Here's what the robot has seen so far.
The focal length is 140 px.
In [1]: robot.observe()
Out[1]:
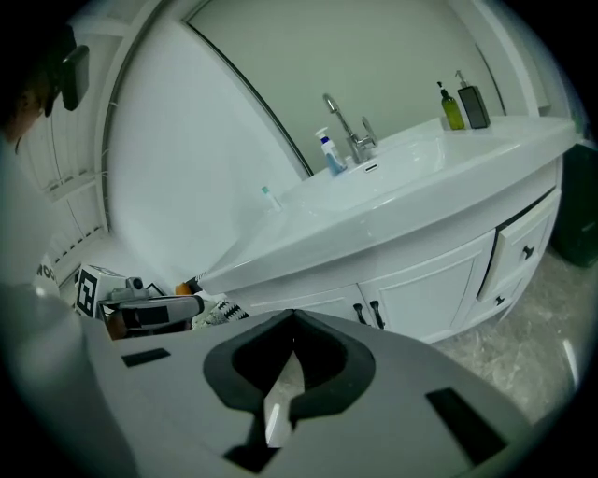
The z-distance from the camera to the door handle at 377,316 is 10 inches.
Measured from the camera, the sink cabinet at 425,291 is 9 inches away.
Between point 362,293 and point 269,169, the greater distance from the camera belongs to point 269,169.
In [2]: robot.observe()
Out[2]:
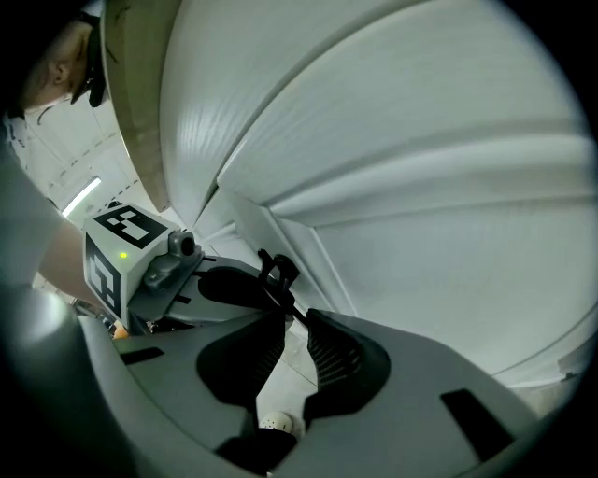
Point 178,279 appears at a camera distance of 4 inches.
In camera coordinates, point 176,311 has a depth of 3 inches.
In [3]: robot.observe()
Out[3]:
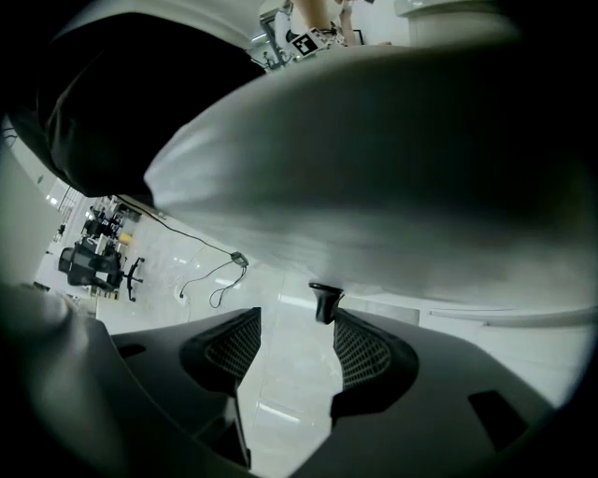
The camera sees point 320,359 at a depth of 20 inches.
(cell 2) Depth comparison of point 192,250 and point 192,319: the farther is point 192,250.
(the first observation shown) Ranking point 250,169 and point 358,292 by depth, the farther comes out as point 250,169.
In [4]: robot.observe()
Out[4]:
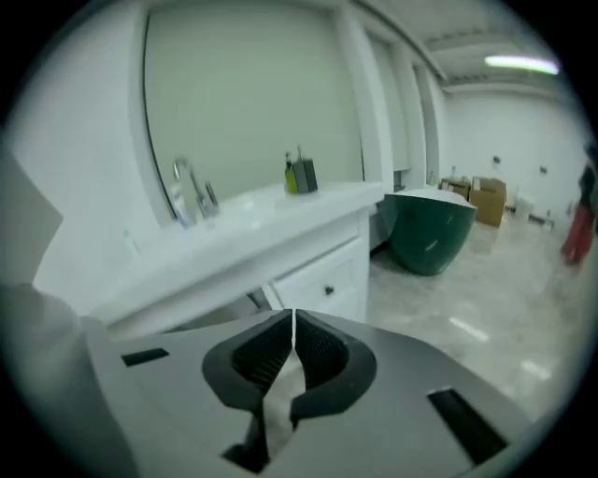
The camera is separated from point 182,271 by 8 inches.
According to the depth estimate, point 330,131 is 37 inches from the camera.
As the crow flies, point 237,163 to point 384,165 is 48 inches.
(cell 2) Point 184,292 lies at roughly 4 inches from the camera.
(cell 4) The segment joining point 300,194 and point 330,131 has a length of 32 inches.
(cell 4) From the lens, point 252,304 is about 13 inches away.
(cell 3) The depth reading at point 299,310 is 25 inches.
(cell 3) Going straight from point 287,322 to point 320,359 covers 9 inches.
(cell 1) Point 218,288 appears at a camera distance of 12 inches.
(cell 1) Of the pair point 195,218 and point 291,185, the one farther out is point 195,218.
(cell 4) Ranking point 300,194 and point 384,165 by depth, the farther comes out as point 384,165.
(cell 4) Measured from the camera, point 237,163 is 30 inches away.
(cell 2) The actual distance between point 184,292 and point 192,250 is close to 2 inches.
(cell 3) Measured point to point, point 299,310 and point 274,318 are 5 inches apart.
